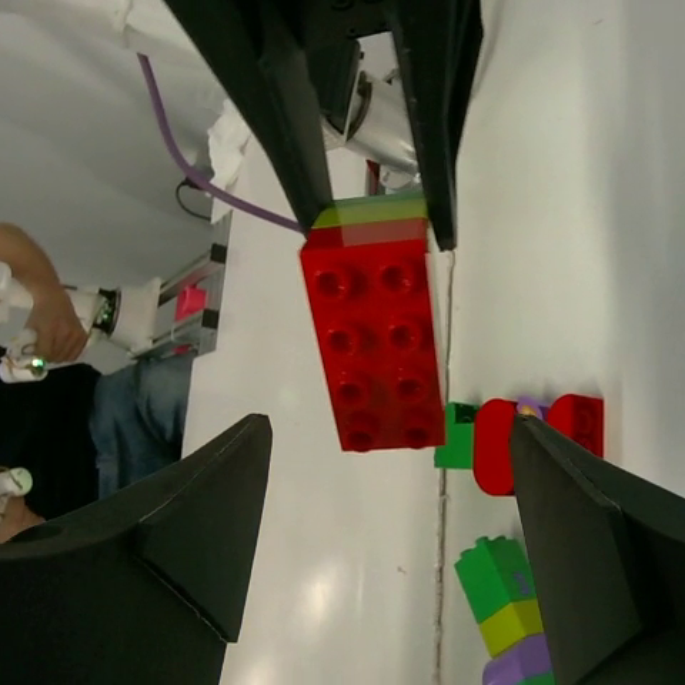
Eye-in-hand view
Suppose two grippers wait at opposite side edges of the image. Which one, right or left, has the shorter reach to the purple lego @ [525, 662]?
right
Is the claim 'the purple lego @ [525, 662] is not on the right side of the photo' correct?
no
